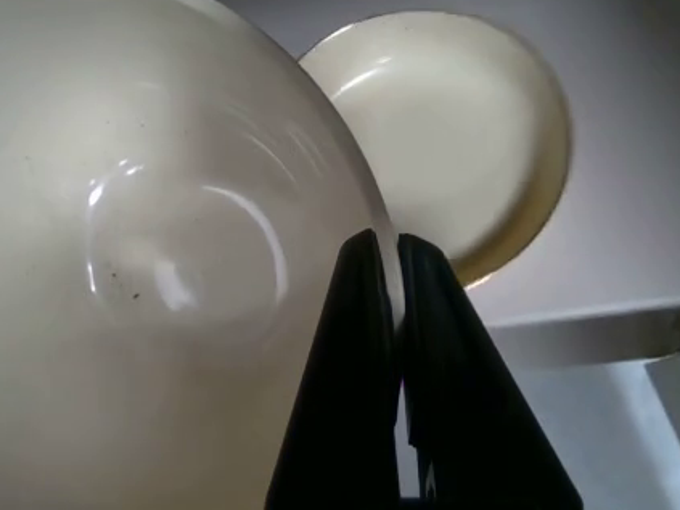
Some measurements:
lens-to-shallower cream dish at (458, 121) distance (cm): 26.6
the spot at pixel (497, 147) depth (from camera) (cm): 25.7
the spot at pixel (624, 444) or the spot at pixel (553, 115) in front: spot at pixel (553, 115)
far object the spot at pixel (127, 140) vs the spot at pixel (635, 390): spot at pixel (635, 390)
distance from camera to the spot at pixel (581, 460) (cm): 55.0
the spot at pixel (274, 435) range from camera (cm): 16.0
